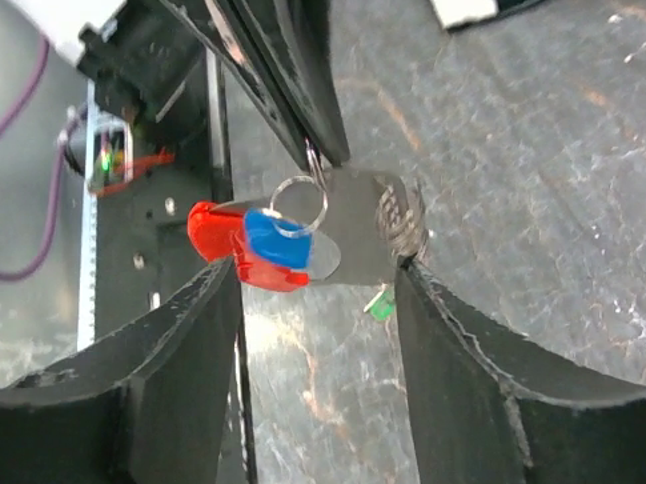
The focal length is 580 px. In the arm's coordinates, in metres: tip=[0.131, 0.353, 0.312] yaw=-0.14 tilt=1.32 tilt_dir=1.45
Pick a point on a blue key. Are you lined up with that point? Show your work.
Blue key: at (280, 248)
Going straight down, the gripper lands at: (345, 398)
Error right in the picture: about -0.013 m
Error up in the picture: about 0.014 m
Picture right, in the arm's axes = (cos(yaw), sin(yaw)) = (cos(-0.14), sin(-0.14)) = (0.990, -0.140)
Picture up, in the arm's axes = (-sin(yaw), cos(yaw)) = (0.140, 0.990)
Move = error right * picture right + error up * picture up = -0.013 * (0.990, -0.140) + 0.014 * (0.140, 0.990) = (-0.011, 0.016) m
Target = tip + move = (0.131, 0.353) + (-0.011, 0.016) = (0.120, 0.369) m
Length of the move = sqrt((-0.011)^2 + 0.016^2) = 0.019 m
Lined up (within 0.02 m)? 0.019 < 0.02, so yes
